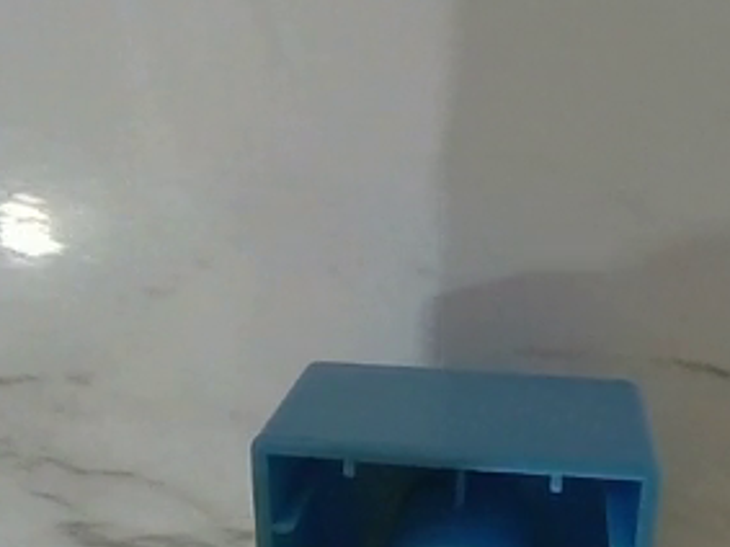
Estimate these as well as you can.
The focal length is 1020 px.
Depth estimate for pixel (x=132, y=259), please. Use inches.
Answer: Maybe 4.5 in.
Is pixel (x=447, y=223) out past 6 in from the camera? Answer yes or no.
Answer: No
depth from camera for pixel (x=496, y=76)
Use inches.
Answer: The depth is 4.0 in.
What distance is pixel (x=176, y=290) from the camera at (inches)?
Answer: Pixel (x=176, y=290) sits about 4.5 in away.
